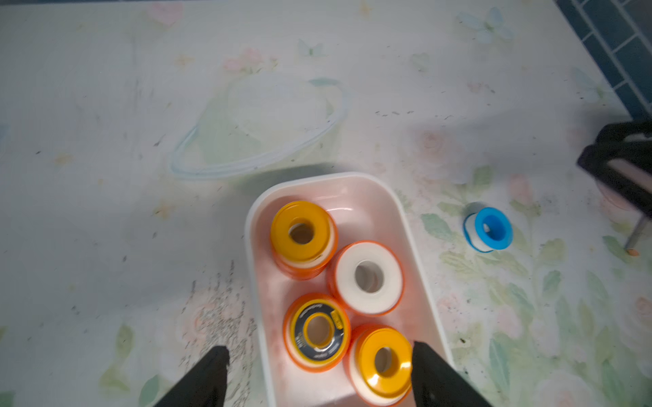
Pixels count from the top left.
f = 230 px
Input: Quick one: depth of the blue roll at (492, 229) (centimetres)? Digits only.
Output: 31
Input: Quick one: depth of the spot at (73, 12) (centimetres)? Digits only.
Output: 34
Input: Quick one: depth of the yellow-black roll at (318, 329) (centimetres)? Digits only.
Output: 23
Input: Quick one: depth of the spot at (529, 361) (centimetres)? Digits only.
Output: 28
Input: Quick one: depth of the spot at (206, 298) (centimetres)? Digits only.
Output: 26
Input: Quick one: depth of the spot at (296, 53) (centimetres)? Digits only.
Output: 37
